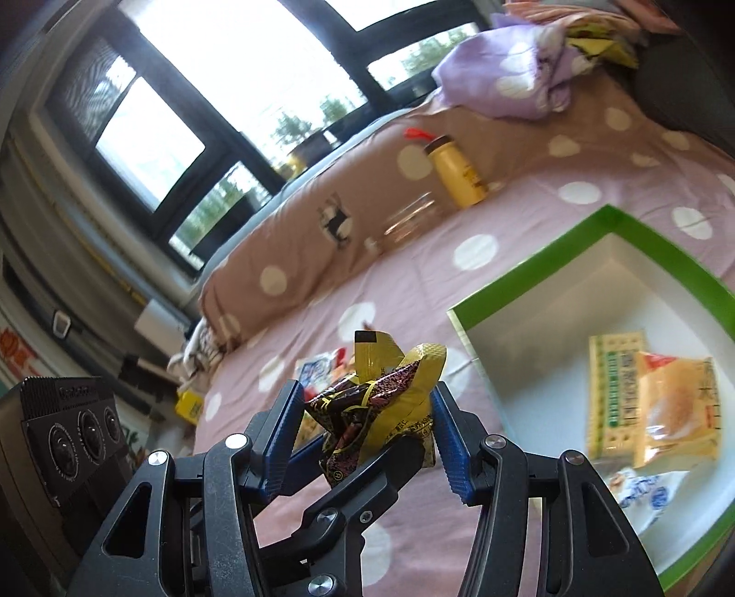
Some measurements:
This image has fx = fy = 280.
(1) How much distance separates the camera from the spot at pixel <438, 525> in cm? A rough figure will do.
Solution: Approximately 18 cm
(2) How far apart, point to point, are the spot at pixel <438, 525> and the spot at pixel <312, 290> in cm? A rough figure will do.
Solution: Approximately 54 cm
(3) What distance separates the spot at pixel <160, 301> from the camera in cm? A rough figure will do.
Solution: Approximately 110 cm
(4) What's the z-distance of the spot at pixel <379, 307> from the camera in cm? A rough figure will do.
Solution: Approximately 43 cm
